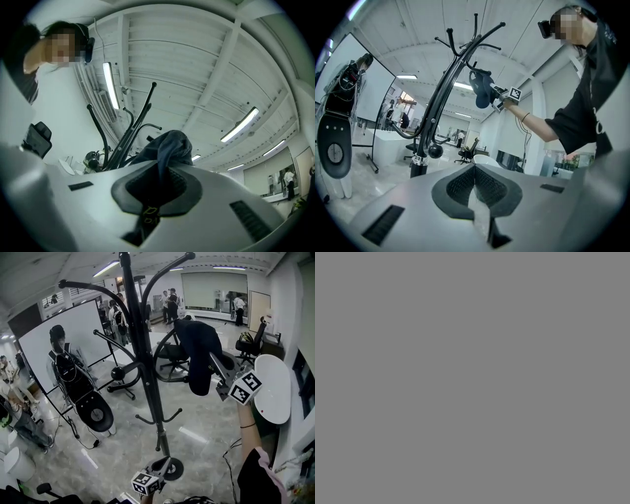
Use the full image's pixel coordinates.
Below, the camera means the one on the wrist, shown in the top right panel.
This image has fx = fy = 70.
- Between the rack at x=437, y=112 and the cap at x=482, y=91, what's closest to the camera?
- The rack
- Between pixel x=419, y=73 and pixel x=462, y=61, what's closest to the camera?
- Pixel x=462, y=61
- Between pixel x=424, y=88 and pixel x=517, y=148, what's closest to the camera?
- Pixel x=517, y=148
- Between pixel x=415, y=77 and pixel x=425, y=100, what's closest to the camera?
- Pixel x=415, y=77
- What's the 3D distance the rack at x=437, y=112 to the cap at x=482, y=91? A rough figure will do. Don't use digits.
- Twenty-seven centimetres
